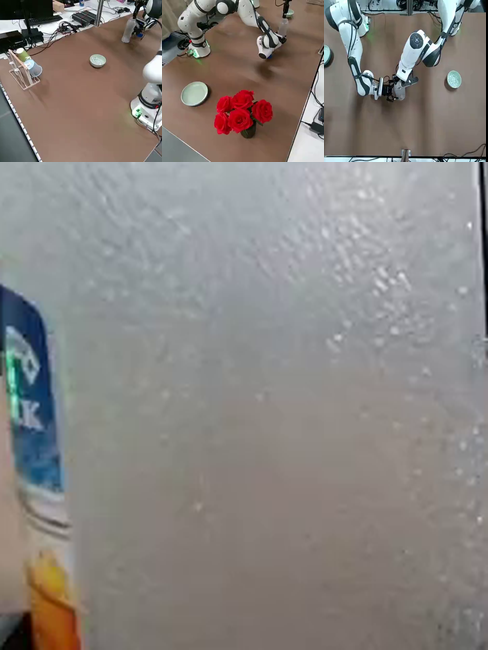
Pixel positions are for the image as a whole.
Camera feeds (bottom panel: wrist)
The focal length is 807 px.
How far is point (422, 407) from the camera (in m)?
0.118
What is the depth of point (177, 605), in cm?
11.4
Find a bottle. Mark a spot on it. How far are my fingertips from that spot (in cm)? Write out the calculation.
Where the fingertips would meet: pixel (280, 619), depth ≈ 15.6 cm
Bottle: pixel (248, 316), depth ≈ 10.9 cm
Ahead = object depth - fingertip depth = 10.9 - 15.6 = -4.7 cm
Right of the fingertips ≈ -0.2 cm
Down from the fingertips ≈ -5.7 cm
Total distance = √(ahead² + right² + down²) = √((-4.7)² + (-0.2)² + (-5.7)²) = 7.4 cm
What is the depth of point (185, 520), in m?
0.112
